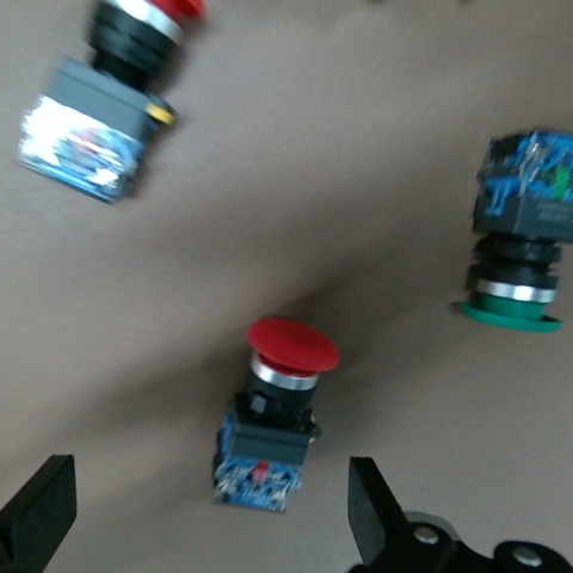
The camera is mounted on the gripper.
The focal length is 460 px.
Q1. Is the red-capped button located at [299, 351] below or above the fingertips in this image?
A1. above

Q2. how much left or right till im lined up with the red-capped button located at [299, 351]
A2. right 32 mm

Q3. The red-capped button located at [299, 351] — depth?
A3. approximately 181 mm

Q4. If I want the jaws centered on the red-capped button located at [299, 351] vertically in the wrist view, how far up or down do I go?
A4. up 37 mm

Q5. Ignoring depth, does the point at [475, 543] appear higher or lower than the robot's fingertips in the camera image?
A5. lower

